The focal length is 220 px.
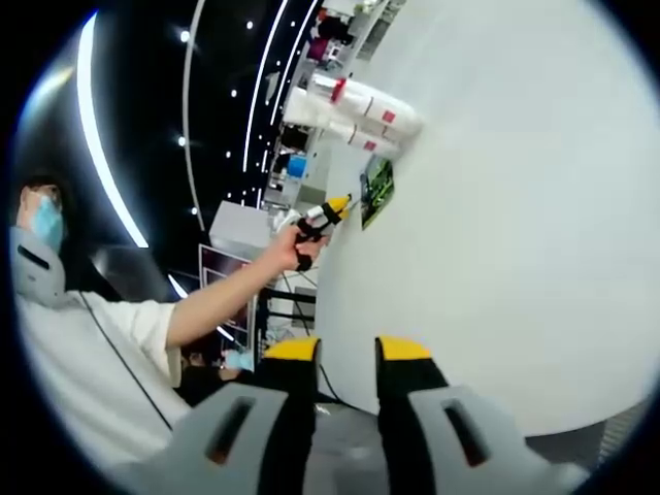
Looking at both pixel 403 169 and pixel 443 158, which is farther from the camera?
pixel 403 169

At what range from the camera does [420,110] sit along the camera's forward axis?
26.7 cm

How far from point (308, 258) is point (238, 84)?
14.995 ft

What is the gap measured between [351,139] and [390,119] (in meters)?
0.064

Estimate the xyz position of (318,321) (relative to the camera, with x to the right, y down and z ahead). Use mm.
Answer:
(-73, 211, 546)

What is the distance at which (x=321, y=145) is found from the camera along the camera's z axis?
103.00 inches

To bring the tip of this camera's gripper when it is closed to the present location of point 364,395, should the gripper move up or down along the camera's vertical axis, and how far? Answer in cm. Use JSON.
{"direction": "down", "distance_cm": 15.5}

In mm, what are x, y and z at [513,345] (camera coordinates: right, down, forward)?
(107, 66, 95)

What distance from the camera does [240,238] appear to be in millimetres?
4283

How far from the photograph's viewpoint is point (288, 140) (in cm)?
444.4

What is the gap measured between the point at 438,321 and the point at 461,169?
0.468 feet

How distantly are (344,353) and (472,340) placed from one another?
0.258 meters

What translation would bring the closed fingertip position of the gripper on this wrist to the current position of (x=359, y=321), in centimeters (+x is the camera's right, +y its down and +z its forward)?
(1.0, 6.7, 19.1)

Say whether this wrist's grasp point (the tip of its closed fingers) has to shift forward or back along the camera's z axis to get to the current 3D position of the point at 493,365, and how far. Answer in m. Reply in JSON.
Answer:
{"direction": "back", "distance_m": 0.025}

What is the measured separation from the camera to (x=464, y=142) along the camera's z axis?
0.176 metres

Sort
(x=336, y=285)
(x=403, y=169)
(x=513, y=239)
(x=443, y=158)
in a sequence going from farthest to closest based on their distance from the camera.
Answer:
(x=336, y=285)
(x=403, y=169)
(x=443, y=158)
(x=513, y=239)

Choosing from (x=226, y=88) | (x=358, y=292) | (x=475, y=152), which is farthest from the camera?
(x=226, y=88)

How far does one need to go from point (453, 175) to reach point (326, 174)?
9.645 ft

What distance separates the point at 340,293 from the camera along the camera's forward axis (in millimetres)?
429

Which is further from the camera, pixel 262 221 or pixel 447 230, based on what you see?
pixel 262 221

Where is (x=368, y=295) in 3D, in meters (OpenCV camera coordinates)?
(0.034, 0.079, 0.311)

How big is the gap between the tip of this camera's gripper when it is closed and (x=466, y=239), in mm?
112

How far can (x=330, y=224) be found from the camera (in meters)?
0.471

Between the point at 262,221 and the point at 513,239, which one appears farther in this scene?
the point at 262,221

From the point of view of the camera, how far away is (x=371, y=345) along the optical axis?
26.3 cm

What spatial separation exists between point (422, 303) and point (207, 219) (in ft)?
16.729

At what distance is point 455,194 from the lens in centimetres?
18.3
